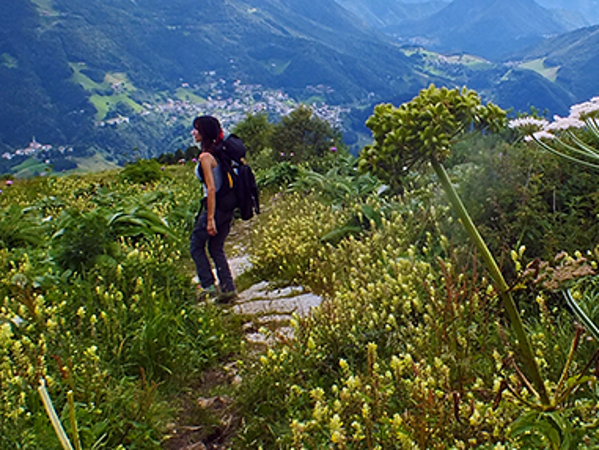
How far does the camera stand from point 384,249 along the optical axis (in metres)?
6.94

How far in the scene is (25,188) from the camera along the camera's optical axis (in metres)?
24.3

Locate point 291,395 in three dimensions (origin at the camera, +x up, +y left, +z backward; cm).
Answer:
(-115, 3, -417)

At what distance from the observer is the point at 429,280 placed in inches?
207

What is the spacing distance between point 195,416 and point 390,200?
18.4 feet

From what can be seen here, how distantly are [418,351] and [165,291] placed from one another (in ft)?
11.4

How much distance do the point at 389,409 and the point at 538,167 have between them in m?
4.13

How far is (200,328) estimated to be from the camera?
6.09 m

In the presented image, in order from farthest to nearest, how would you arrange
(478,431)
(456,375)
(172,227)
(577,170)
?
(172,227) → (577,170) → (456,375) → (478,431)

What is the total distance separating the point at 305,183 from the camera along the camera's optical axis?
14893mm

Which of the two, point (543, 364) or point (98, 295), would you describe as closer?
point (543, 364)

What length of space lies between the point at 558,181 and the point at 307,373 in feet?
12.0

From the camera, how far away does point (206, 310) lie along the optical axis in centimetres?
635

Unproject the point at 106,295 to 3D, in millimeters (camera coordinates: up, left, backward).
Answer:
(-609, 1623, -5686)

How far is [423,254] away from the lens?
7.03 meters

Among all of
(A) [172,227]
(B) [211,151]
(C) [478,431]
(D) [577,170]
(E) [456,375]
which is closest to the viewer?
(C) [478,431]

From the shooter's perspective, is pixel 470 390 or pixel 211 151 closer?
pixel 470 390

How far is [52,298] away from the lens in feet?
19.7

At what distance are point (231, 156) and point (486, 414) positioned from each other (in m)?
5.36

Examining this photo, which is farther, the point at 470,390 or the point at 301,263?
the point at 301,263

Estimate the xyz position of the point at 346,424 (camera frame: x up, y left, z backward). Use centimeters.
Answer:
(-119, -30, -364)

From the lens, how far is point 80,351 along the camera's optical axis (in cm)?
501

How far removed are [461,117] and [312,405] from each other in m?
2.78
